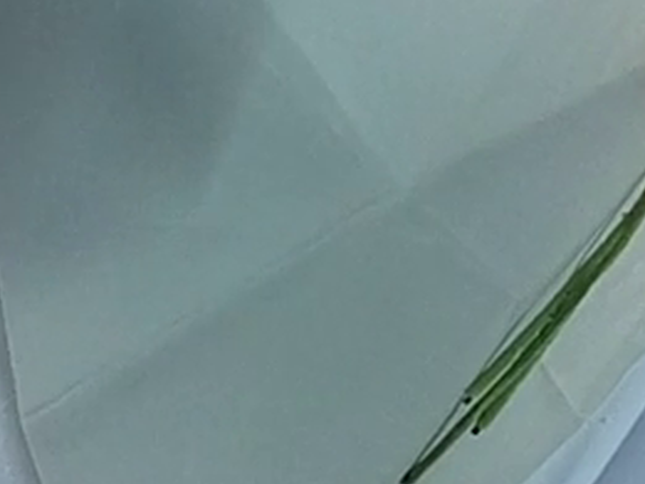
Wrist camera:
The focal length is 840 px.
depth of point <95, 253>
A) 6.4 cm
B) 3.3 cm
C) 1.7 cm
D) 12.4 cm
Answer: D) 12.4 cm
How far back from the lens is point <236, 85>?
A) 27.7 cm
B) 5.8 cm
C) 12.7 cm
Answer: C) 12.7 cm
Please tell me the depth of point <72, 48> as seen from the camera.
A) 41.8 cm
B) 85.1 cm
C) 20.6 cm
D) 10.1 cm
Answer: D) 10.1 cm
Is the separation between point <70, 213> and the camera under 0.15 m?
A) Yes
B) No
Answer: A) Yes
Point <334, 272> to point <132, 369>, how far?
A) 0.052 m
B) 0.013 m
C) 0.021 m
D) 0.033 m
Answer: A) 0.052 m
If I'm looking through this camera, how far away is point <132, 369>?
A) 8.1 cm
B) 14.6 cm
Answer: B) 14.6 cm
